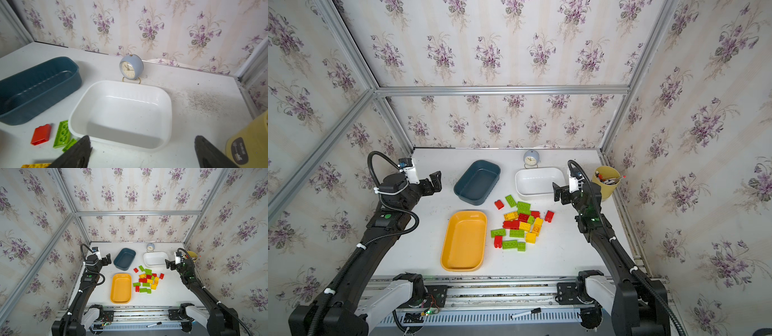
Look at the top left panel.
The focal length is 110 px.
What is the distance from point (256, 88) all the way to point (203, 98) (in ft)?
0.795

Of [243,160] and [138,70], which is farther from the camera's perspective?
[138,70]

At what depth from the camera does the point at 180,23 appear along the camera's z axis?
0.410 meters

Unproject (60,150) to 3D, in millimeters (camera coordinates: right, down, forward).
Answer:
(-184, 154, 291)

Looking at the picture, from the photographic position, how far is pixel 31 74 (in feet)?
1.364

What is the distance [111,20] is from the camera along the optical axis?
50.0 cm

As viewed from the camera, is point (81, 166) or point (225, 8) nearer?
point (81, 166)

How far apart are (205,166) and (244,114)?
1.228 ft

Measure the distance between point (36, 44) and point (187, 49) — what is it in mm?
849

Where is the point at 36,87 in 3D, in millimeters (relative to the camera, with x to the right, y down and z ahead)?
(-364, 10, 433)

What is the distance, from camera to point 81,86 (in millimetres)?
426

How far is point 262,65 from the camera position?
14.29 inches

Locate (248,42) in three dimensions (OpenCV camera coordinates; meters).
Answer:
(0.429, -0.147, 0.365)

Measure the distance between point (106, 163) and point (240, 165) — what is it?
0.264 metres

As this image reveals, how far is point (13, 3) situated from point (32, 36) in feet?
0.548

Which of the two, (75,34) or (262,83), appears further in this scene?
(75,34)

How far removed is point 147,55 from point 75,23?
1.341ft

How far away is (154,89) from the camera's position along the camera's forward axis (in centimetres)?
31.7

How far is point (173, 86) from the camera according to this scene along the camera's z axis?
401mm

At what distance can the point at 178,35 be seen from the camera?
440mm

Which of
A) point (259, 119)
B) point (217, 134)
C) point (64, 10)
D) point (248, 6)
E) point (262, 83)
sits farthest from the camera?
point (64, 10)

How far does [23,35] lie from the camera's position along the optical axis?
26.99 inches

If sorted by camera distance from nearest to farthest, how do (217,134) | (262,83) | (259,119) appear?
(259,119) < (217,134) < (262,83)
